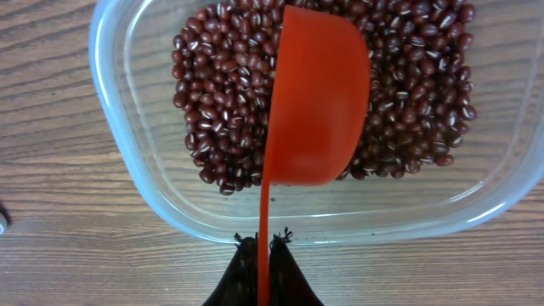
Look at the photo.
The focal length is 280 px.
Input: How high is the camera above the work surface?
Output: It's 16.6 cm up.
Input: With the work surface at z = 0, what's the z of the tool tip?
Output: I'd estimate 9.6 cm.
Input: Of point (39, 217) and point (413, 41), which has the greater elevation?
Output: Point (413, 41) is higher.
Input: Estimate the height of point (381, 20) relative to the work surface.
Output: Its height is 2.5 cm.
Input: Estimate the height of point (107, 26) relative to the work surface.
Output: It's 7.5 cm up.
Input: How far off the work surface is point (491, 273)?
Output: Its height is 0.0 cm.
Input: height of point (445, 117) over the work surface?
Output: It's 4.1 cm up.
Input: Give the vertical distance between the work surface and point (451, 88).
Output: Its height is 3.8 cm.
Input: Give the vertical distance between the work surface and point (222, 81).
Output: It's 3.2 cm up.
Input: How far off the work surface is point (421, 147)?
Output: Its height is 4.3 cm.
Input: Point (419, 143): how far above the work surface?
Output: Its height is 4.2 cm.
